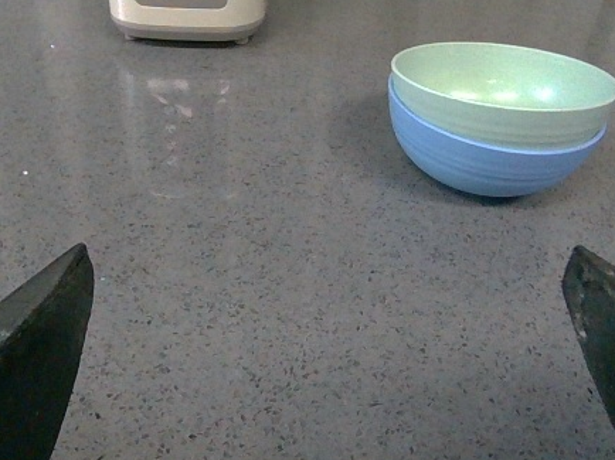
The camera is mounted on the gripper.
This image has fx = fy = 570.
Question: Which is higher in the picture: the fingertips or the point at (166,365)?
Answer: the fingertips

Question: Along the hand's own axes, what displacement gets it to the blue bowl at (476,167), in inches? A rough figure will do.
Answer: 4 inches right; 4 inches down; 8 inches forward

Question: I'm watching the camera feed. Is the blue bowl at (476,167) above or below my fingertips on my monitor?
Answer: above

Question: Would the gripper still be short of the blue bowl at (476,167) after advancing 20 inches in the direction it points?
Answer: nope

